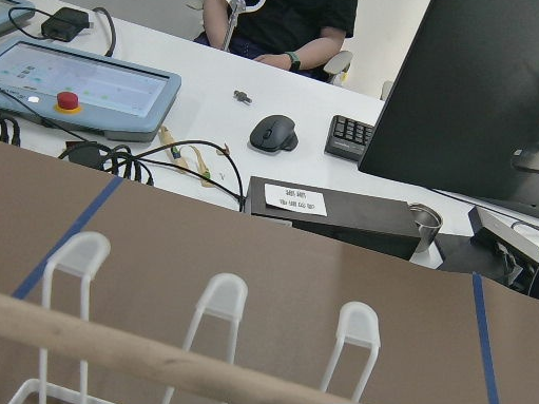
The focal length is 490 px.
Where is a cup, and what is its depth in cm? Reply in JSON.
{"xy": [427, 219], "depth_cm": 72.7}
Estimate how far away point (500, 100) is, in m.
0.525
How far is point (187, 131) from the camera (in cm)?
81.3
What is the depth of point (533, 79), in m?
0.510
